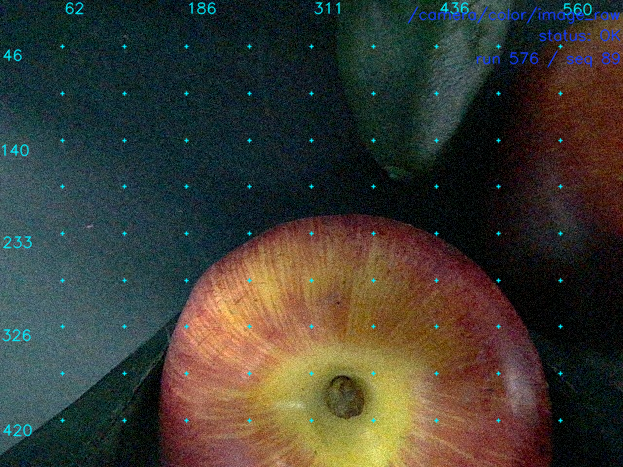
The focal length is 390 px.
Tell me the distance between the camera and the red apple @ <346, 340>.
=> ~6.4 cm
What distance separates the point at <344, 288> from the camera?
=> ~6.5 cm
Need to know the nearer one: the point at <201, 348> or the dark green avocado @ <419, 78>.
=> the point at <201, 348>
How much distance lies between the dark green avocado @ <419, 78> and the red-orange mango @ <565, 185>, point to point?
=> ~4.4 cm
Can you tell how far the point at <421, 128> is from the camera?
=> ~10.1 cm
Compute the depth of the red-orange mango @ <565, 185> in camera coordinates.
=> ~9.3 cm
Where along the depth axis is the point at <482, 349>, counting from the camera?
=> ~6.3 cm
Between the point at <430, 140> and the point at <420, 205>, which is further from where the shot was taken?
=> the point at <420, 205>
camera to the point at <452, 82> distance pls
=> ~9.8 cm
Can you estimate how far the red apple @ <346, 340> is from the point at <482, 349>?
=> ~2.2 cm
